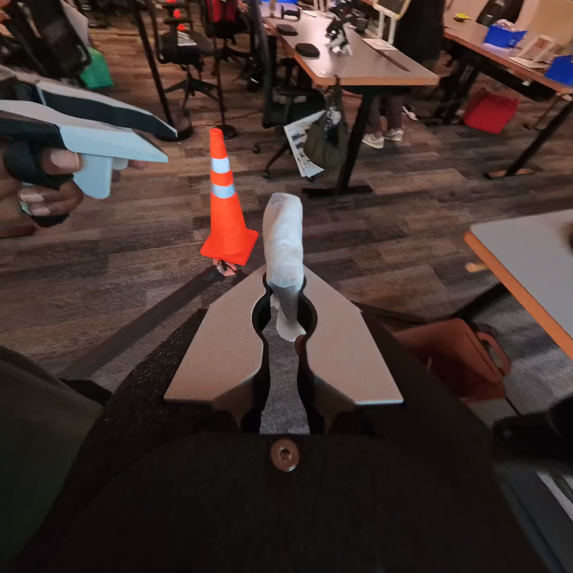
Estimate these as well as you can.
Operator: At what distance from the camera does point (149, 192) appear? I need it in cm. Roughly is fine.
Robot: It's 182 cm away.
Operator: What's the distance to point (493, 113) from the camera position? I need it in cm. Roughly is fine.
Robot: 272 cm from the camera.
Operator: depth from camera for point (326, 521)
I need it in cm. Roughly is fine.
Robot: Somewhere near 4 cm.
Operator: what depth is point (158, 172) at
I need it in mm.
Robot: It's roughly 1954 mm from the lens.
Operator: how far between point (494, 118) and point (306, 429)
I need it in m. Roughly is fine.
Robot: Best guess: 3.84 m.
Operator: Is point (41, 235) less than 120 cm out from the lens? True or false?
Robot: false
